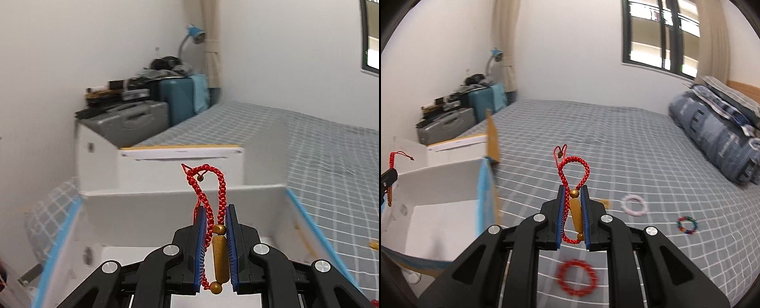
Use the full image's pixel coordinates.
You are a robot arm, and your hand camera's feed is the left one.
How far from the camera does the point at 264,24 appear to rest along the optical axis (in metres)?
1.036

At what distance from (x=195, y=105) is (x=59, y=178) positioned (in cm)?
88.5

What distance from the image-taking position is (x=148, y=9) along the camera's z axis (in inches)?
39.56

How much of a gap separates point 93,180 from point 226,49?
1267 millimetres

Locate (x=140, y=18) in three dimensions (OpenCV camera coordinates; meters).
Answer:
(-0.325, -0.831, 0.988)

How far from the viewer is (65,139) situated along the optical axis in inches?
32.86

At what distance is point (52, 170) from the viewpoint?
800 mm

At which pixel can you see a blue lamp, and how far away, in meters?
[195,34], 1.156 meters

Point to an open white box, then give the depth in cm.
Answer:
[151,208], 29.1 cm

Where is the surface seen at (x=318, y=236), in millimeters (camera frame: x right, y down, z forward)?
(156, 101, 190)

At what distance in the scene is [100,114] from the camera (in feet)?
2.624

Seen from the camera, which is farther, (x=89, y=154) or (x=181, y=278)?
(x=89, y=154)

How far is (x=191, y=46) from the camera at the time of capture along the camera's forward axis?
4.281 feet

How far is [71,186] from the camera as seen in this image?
487 millimetres

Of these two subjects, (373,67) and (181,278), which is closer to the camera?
(181,278)

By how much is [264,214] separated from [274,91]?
109.1 centimetres

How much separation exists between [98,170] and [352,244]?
543 millimetres

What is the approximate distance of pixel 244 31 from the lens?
3.680 ft

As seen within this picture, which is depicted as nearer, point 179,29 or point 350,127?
point 350,127
